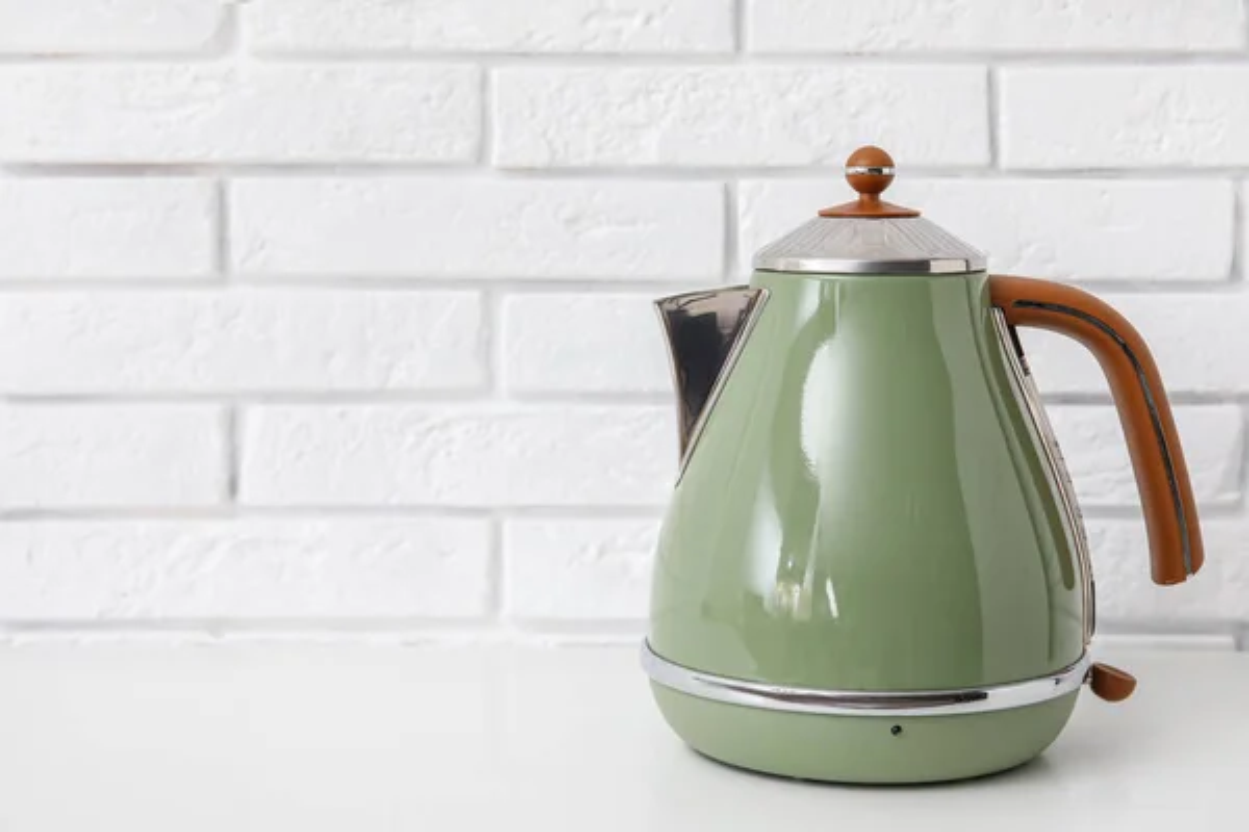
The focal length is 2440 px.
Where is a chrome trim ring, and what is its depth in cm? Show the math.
Location: (862, 699)
Opposite edges: (642, 666), (1079, 687)
Size in the image = √((1079 - 642)² + (687 - 666)²) = 438 px
True size ≈ 17.0 cm
Distance from the camera = focal length · true size / size in the image = 2440 · 17.0 / 438 = 94.7 cm
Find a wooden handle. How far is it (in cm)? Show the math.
Location: (1131, 410)
Opposite edges: (1050, 281), (1202, 562)
Size in the image = √((1202 - 1050)² + (562 - 281)²) = 319 px
True size ≈ 13.4 cm
Distance from the camera = focal length · true size / size in the image = 2440 · 13.4 / 319 = 102.5 cm
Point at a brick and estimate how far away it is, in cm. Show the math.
Location: (740, 113)
Opposite edges: (494, 117), (985, 113)
Size in the image = √((985 - 494)² + (117 - 113)²) = 491 px
True size ≈ 24.2 cm
Distance from the camera = focal length · true size / size in the image = 2440 · 24.2 / 491 = 120.3 cm
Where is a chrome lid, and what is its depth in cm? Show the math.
Location: (869, 234)
Opposite edges: (765, 246), (983, 254)
Size in the image = √((983 - 765)² + (254 - 246)²) = 218 px
True size ≈ 8.8 cm
Distance from the camera = focal length · true size / size in the image = 2440 · 8.8 / 218 = 98.5 cm
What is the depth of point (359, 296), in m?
1.212
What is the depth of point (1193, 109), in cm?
119.8
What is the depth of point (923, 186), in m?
1.203
